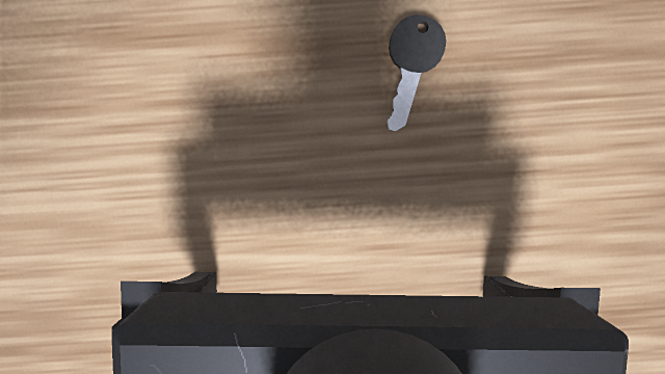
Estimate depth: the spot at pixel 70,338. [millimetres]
174 millimetres

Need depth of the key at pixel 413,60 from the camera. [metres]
0.155 metres

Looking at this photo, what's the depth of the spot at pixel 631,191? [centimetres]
16.6 centimetres

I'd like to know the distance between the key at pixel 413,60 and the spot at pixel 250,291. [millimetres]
107 millimetres

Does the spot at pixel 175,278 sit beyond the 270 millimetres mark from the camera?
no

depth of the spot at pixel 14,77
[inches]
6.3 inches

